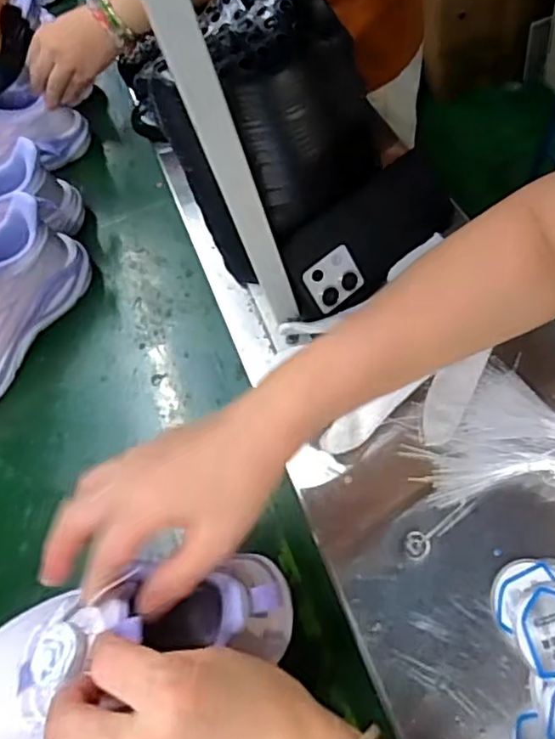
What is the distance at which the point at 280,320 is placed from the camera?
1.647 ft

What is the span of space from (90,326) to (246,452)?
0.31 metres

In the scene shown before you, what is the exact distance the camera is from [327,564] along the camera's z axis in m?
0.43

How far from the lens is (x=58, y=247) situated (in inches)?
22.69

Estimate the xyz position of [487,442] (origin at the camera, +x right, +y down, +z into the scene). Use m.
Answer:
(0.145, 0.047, 0.418)

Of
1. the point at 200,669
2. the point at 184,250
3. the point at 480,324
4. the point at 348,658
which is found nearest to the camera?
the point at 200,669

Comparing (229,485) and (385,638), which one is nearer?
(229,485)

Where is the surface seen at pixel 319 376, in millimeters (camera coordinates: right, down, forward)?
(25, 1, 339)

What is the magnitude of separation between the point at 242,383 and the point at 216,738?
0.880 feet

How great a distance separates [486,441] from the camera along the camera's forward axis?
0.42 metres

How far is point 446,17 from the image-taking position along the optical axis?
53.00 inches

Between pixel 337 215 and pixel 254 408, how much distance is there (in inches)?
8.42

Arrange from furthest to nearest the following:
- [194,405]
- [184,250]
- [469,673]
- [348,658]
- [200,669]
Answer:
[184,250]
[194,405]
[348,658]
[469,673]
[200,669]

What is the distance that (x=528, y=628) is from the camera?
37.0 cm

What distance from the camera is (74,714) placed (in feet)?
1.02

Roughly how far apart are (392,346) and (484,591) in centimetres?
16.8

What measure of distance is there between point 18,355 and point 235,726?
38.7cm

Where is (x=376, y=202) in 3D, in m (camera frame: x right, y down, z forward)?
(0.086, -0.145, 0.499)

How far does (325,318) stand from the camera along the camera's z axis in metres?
0.50

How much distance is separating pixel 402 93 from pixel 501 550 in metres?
0.69

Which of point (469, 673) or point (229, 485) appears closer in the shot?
point (229, 485)

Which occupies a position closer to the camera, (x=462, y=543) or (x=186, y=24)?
(x=186, y=24)

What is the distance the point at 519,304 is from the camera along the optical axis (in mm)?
346
